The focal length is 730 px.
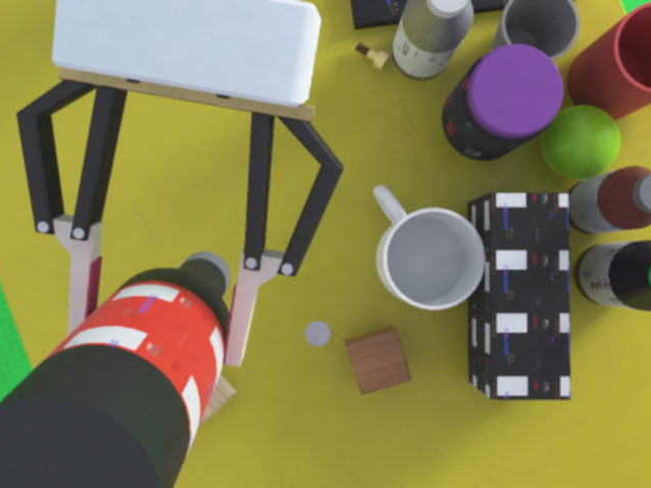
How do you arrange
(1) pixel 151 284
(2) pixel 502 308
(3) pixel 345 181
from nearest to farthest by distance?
(1) pixel 151 284 < (2) pixel 502 308 < (3) pixel 345 181

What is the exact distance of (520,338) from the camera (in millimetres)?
598

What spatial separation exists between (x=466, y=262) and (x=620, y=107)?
19.1 centimetres

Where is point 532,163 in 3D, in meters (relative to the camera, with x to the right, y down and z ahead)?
(0.197, -0.077, 0.697)

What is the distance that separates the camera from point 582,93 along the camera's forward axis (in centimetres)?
67.0

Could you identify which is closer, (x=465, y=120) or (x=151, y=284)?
(x=151, y=284)

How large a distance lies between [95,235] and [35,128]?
0.049m

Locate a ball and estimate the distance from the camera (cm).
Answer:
[581, 142], 63.3 cm

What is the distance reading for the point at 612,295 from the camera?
0.615 meters

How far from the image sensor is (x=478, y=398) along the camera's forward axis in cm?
69.0

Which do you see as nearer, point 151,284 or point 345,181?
point 151,284

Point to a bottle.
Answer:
(112,390)

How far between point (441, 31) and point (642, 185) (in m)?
0.194

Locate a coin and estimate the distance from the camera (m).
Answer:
(317, 333), 0.688 m

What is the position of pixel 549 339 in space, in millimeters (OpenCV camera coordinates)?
(183, 78, 598)

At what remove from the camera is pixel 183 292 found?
0.307m

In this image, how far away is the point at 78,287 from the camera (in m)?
0.306

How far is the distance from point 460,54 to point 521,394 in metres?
0.323

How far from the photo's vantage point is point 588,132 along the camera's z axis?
24.85 inches

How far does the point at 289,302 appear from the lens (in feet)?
2.267
